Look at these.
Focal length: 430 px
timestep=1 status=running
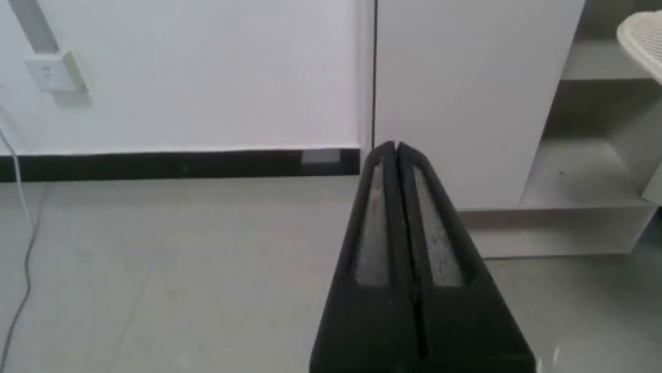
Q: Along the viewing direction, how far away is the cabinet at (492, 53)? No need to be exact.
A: 47 cm
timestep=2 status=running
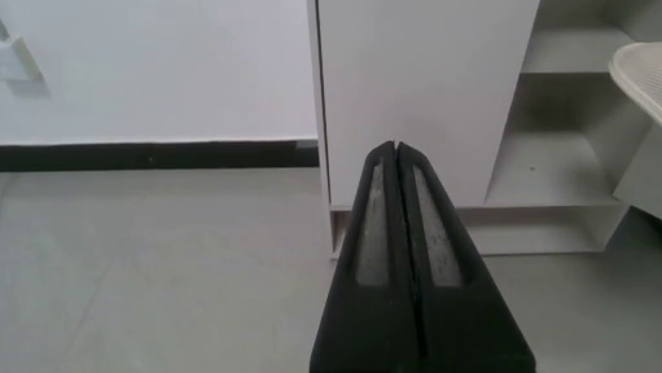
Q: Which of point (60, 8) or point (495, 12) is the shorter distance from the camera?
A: Point (495, 12)
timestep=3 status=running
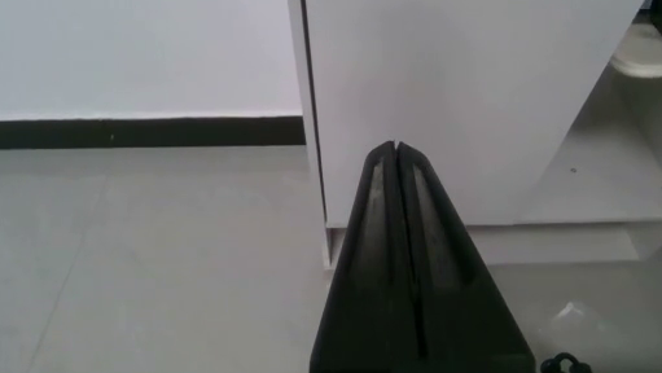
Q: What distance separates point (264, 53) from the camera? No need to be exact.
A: 58 cm
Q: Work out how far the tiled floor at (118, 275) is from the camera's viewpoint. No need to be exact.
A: 61 cm
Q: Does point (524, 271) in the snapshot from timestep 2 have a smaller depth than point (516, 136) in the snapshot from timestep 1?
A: No
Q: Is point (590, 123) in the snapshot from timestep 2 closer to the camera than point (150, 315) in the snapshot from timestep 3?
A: No
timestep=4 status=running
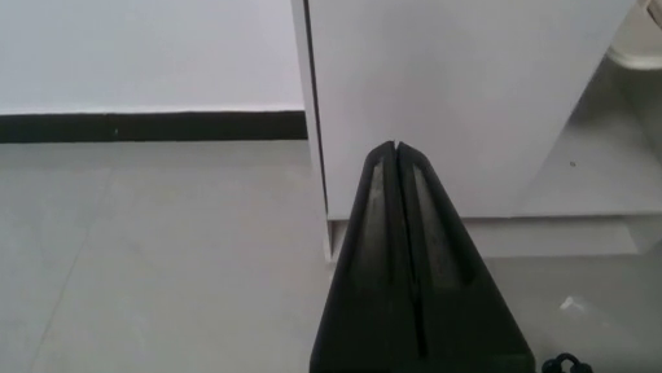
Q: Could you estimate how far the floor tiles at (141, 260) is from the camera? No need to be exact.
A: 62 cm
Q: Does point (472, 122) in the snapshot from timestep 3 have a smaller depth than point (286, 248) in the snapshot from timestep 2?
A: Yes
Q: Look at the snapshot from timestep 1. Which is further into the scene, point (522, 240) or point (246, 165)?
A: Point (246, 165)
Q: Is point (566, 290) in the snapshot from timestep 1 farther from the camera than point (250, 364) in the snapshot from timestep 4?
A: Yes
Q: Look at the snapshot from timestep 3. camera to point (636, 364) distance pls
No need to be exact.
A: 52 cm
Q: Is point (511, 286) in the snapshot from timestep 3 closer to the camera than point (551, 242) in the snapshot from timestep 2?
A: Yes
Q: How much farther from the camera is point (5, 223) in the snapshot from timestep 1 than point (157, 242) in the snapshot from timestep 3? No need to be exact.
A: 19 cm
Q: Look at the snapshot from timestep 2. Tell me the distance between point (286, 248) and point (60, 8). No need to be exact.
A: 52 cm
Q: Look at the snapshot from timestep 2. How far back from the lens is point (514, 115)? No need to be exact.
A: 74 cm
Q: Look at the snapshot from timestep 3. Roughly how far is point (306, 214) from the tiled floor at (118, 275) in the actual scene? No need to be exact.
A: 27 cm
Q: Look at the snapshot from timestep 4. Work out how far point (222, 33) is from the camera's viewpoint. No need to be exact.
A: 57 cm
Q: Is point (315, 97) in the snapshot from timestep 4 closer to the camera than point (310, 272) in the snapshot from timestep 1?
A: Yes
